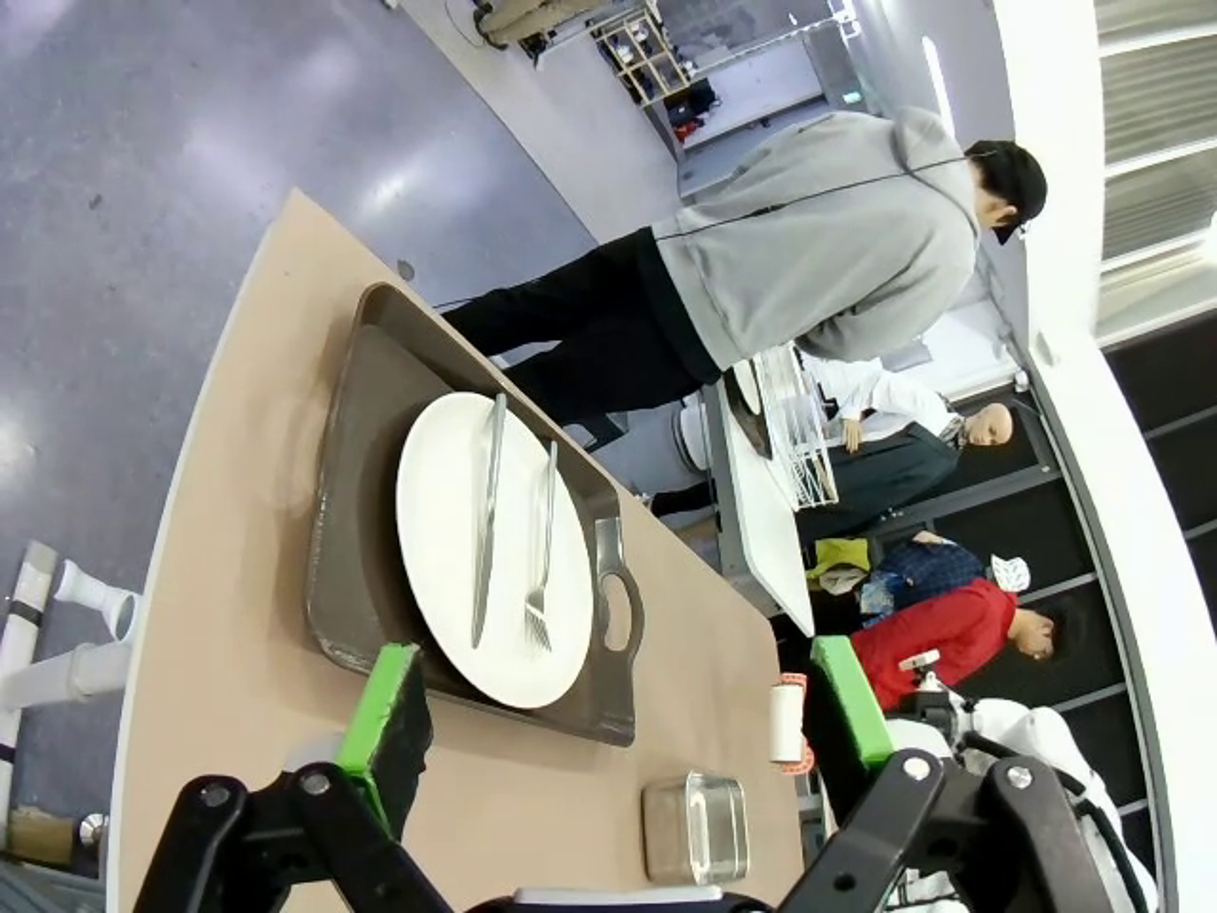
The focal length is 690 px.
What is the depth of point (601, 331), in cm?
131.9
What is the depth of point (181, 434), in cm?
115.2
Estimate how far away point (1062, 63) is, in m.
2.246
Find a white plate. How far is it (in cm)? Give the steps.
Location: (445, 455)
Opposite edges: (455, 395), (533, 706)
Span in the image = √((533 - 455)² + (706 - 395)²) = 321 px
Real span ≈ 25.0 cm
Distance from the camera = focal length · real span / span in the image = 690 · 25.0 / 321 = 53.7 cm
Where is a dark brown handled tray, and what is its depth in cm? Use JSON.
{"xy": [404, 362], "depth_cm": 52.3}
